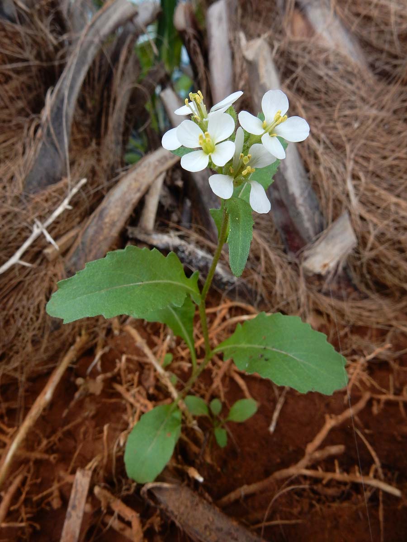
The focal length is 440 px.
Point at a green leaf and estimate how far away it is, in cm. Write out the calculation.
Position in the image: (124, 285)
Edge pixels: (49, 301), (195, 273)
Size in pixels = √((195 − 49)² + (301 − 273)²) = 149 px
True size ≈ 4.5 cm
Depth = focal length × true size / size in pixels = 440 × 4.5 / 149 = 13.3 cm
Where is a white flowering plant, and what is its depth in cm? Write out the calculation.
Position in the image: (185, 293)
Edge pixels: (152, 480), (236, 92)
Size in pixels = √((236 − 152)² + (480 − 92)²) = 397 px
True size ≈ 12.5 cm
Depth = focal length × true size / size in pixels = 440 × 12.5 / 397 = 13.9 cm
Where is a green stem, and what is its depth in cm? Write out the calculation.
Position in the image: (203, 301)
Edge pixels: (185, 395), (224, 201)
Size in pixels = √((224 − 185)² + (395 − 201)²) = 198 px
True size ≈ 6.8 cm
Depth = focal length × true size / size in pixels = 440 × 6.8 / 198 = 15.1 cm
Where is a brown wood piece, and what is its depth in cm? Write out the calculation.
Position in the image: (117, 208)
Edge pixels: (68, 270), (163, 149)
Size in pixels = √((163 − 68)² + (270 − 149)²) = 154 px
True size ≈ 7.5 cm
Depth = focal length × true size / size in pixels = 440 × 7.5 / 154 = 21.4 cm
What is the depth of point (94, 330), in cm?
21.2
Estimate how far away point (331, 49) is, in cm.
28.3
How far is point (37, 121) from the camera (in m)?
0.230
